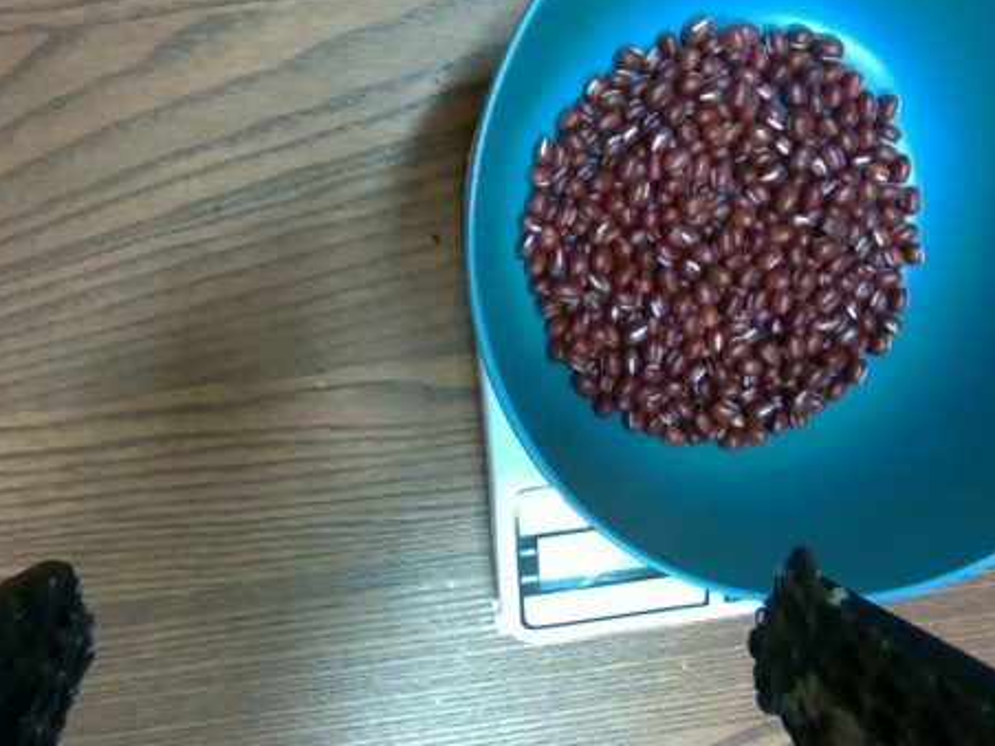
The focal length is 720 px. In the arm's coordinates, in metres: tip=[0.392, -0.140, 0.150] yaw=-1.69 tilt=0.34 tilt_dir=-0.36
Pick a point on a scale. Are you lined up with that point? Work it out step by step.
Scale: pixel (580, 590)
Going straight down, the gripper lands at: (397, 392)
Gap right in the picture ≈ 0.062 m
Gap up in the picture ≈ -0.067 m
Picture right, in the arm's axes = (cos(yaw), sin(yaw)) = (cos(-1.69), sin(-1.69)) = (-0.119, -0.993)
Picture up, in the arm's axes = (-sin(yaw), cos(yaw)) = (0.993, -0.119)
Move = gap right × picture right + gap up × picture up = 0.062 × (-0.119, -0.993) + (-0.067) × (0.993, -0.119) = (-0.074, -0.054) m
Target = tip + move = (0.392, -0.140) + (-0.074, -0.054) = (0.318, -0.194) m
Length of the move = √((-0.074)² + (-0.054)²) = 0.092 m
Lined up (within 0.02 m)? 0.092 ≥ 0.02, so no
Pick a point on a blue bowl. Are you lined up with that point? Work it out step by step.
Blue bowl: pixel (967, 447)
Going straight down, the gripper lands at: (397, 392)
Gap right in the picture ≈ 0.146 m
Gap up in the picture ≈ -0.001 m
Picture right, in the arm's axes = (cos(yaw), sin(yaw)) = (cos(-1.69), sin(-1.69)) = (-0.119, -0.993)
Picture up, in the arm's axes = (-sin(yaw), cos(yaw)) = (0.993, -0.119)
Move = gap right × picture right + gap up × picture up = 0.146 × (-0.119, -0.993) + (-0.001) × (0.993, -0.119) = (-0.018, -0.145) m
Target = tip + move = (0.392, -0.140) + (-0.018, -0.145) = (0.374, -0.285) m
Length of the move = √((-0.018)² + (-0.145)²) = 0.146 m
Lined up (within 0.02 m)? 0.146 ≥ 0.02, so no
